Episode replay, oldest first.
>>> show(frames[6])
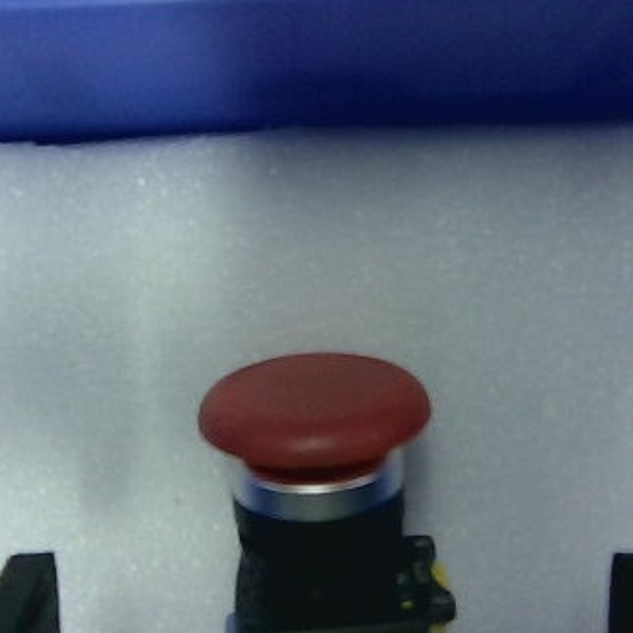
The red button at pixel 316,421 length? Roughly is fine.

4 centimeters.

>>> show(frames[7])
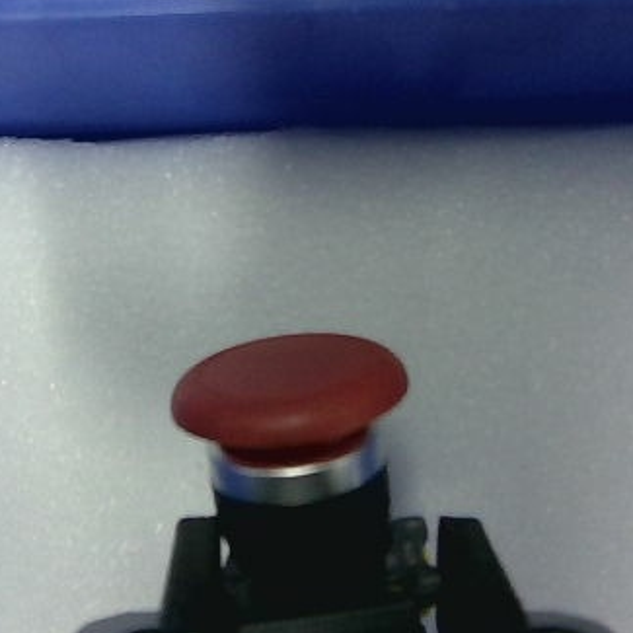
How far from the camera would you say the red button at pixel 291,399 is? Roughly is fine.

15 centimeters.

